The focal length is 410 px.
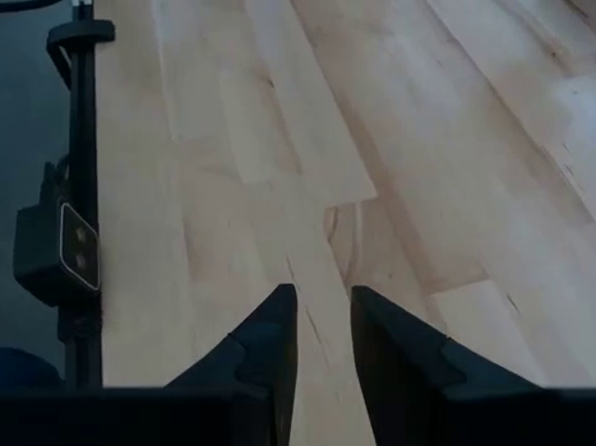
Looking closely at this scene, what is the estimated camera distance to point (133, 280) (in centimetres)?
26.2

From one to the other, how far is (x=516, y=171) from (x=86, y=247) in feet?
0.997

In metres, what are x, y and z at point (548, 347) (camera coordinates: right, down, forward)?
(0.147, 0.073, 0.247)

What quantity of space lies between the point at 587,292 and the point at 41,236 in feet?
1.069

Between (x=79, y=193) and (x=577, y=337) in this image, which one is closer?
(x=577, y=337)

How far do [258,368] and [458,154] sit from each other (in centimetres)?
30.2

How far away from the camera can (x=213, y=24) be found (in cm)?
40.7

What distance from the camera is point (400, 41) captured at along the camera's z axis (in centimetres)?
39.9

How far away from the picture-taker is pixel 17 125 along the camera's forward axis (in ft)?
4.723

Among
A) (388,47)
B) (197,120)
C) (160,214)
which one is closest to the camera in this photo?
(160,214)

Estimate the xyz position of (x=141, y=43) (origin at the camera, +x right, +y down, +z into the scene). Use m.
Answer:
(-0.148, -0.169, 0.389)

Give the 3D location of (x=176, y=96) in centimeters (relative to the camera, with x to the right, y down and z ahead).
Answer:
(-10.3, -10.8, 35.2)

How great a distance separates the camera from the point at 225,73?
37.0 centimetres

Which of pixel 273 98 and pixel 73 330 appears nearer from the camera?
pixel 73 330

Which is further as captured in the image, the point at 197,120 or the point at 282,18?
the point at 282,18

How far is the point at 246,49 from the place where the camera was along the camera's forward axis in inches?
15.26

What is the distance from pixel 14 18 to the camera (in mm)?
1781

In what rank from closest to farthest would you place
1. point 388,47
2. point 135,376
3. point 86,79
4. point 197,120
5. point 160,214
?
1. point 135,376
2. point 160,214
3. point 197,120
4. point 86,79
5. point 388,47

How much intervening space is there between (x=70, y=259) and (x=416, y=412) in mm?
211

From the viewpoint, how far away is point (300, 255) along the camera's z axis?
10.83 inches

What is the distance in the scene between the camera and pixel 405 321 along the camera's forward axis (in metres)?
0.082

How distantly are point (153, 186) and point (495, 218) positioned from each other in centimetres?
24.5

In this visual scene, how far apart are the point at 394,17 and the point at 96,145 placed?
30.9 centimetres
